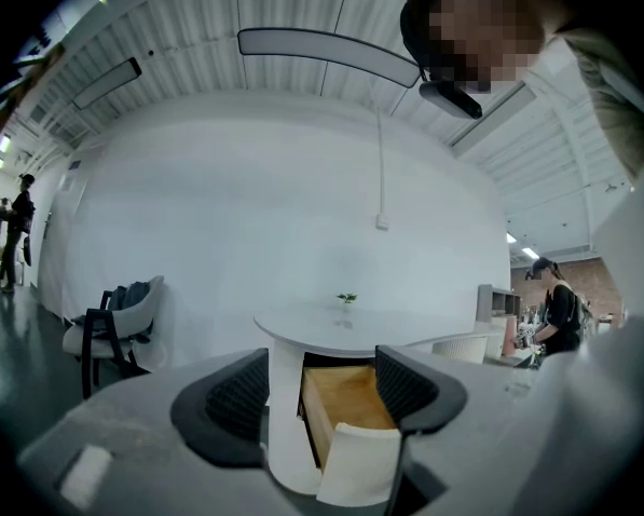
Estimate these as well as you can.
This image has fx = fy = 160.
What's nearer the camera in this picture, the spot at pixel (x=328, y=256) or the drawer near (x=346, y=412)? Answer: the drawer near (x=346, y=412)
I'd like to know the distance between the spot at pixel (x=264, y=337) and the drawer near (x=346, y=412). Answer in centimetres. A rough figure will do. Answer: around 62 cm
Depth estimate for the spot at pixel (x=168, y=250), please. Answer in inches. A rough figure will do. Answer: around 31 in
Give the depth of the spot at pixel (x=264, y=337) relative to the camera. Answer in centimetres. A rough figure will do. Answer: around 82 cm
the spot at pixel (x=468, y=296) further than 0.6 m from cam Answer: yes
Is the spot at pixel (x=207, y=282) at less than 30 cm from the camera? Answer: no
